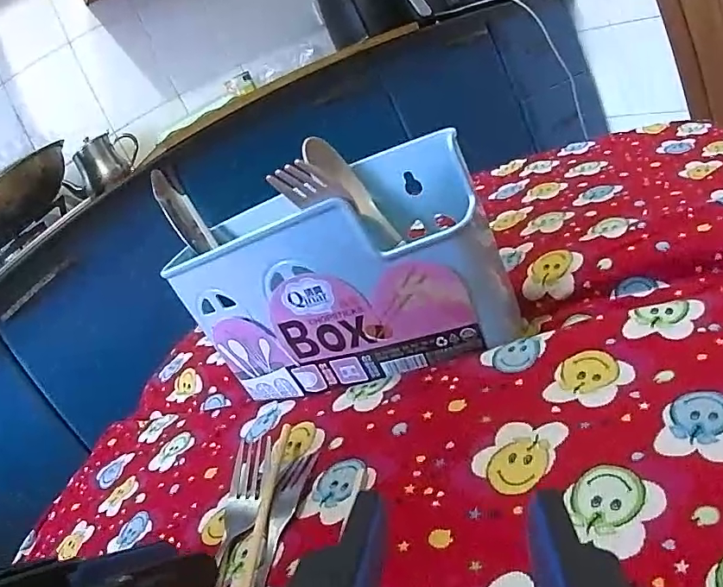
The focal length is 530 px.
[INFO] depth to point (218, 374): 43.8cm
[INFO] depth to point (395, 505): 20.4cm
[INFO] depth to point (557, 254): 31.5cm
[INFO] depth to point (493, 173): 53.5cm
[INFO] depth to point (468, 97): 117.2cm
[INFO] depth to point (44, 550): 32.2cm
[INFO] distance point (468, 97) to point (218, 374): 97.5cm
